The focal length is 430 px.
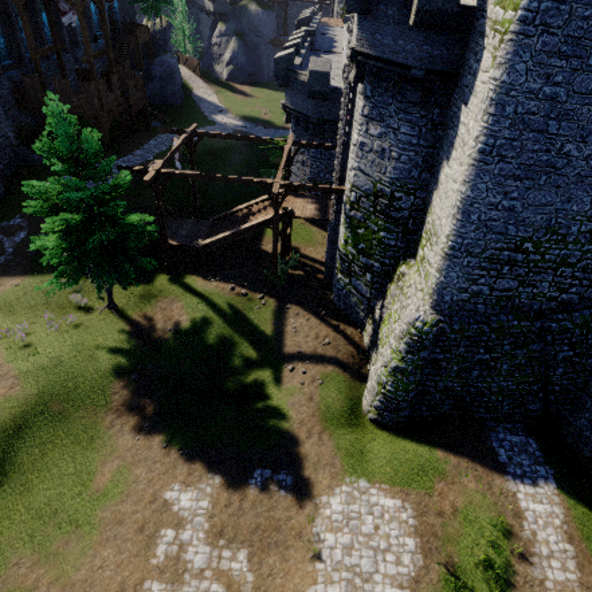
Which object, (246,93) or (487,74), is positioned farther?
(246,93)

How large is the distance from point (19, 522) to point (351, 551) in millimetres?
11665

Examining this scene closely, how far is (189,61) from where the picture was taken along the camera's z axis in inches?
2383

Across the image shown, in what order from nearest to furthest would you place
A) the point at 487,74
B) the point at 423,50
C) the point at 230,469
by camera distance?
1. the point at 487,74
2. the point at 423,50
3. the point at 230,469

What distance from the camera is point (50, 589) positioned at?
15461mm

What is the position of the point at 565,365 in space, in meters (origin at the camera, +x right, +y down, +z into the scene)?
(10.98, 2.78, 16.83)

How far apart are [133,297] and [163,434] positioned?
8.43 metres

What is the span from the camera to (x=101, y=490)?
1776 centimetres

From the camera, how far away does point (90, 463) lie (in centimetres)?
1853

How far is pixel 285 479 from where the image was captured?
692 inches

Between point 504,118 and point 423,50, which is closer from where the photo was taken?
point 504,118

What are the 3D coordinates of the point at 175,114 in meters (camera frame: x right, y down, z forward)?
(-14.04, -21.59, 50.22)

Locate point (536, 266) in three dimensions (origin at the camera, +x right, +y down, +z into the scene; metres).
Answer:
(8.77, -1.10, 14.83)

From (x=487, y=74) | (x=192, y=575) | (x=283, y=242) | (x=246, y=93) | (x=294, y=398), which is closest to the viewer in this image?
(x=487, y=74)

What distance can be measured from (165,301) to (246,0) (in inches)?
2255

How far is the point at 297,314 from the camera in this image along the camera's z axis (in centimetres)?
2402

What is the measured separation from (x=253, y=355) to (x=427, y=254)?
10.2m

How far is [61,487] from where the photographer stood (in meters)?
17.9

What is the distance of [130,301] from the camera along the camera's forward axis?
80.1 ft

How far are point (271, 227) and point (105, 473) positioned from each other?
13830mm

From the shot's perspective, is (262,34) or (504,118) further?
(262,34)

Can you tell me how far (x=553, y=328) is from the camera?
15991 millimetres

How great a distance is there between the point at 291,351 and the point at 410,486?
8.26 m
